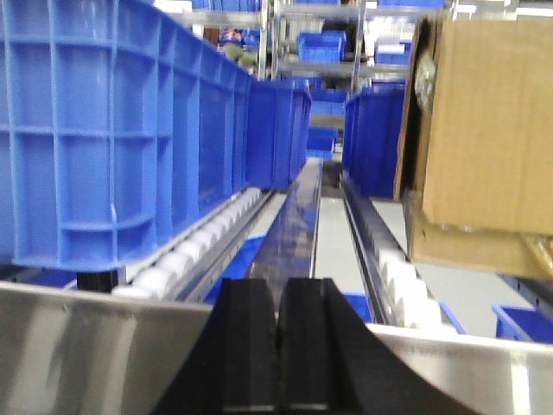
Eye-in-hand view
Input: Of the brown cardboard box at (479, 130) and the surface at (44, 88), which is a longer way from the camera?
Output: The brown cardboard box at (479, 130).
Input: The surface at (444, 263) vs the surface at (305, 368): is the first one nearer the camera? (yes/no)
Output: No.
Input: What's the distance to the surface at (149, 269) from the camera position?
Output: 33.4 centimeters.
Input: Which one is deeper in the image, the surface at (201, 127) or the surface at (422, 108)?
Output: The surface at (201, 127).
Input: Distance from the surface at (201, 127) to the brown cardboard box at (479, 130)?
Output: 23.8 centimeters.
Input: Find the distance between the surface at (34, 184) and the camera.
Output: 24.7 centimeters.
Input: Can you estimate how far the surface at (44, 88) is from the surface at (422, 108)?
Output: 26.5 centimeters.
